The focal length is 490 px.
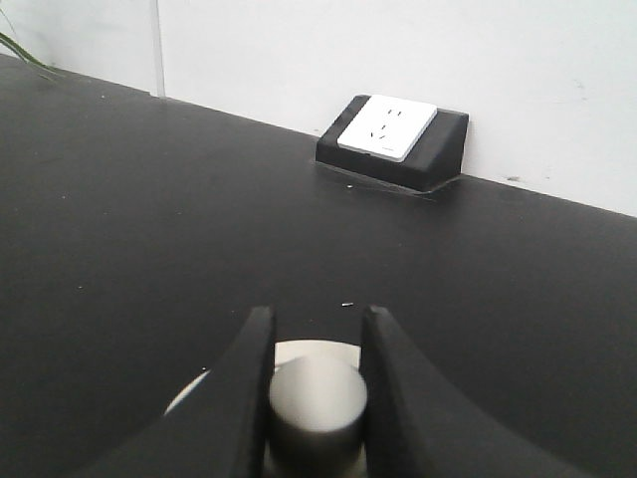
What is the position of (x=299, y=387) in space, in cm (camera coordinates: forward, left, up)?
(9.9, 0.4, -3.3)

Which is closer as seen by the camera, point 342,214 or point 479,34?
point 342,214

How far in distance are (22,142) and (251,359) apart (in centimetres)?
63.9

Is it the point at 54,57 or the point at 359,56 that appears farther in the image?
the point at 54,57

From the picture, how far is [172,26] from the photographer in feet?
2.699

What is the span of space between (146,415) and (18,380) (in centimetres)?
7.3

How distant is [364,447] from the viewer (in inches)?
3.91

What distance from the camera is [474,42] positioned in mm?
518

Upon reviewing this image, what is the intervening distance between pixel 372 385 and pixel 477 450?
3.2 cm

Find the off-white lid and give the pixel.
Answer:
(310,351)

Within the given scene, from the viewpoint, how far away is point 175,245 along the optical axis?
386 millimetres

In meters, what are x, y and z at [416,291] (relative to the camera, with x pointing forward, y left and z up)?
(0.339, -0.068, -0.047)

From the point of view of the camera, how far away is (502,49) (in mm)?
503

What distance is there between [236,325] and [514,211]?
0.304m

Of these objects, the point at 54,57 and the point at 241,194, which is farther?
the point at 54,57

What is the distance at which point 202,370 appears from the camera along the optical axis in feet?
0.860

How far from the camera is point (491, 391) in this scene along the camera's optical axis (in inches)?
10.08

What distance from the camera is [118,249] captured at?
37.8 centimetres
